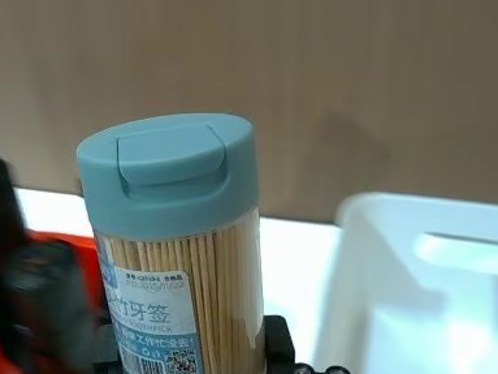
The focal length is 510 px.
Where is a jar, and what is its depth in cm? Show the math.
Position in the image: (177, 271)
Opposite edges: (102, 278), (260, 258)
Apparent span = √((260 − 102)² + (278 − 258)²) = 159 px
Real span ≈ 4.2 cm
Distance = focal length × real span ÷ apparent span = 510 × 4.2 ÷ 159 = 13.5 cm
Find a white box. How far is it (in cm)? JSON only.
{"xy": [471, 309], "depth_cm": 41.3}
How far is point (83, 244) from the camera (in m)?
0.454
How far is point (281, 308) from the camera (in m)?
0.469
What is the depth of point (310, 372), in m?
0.141
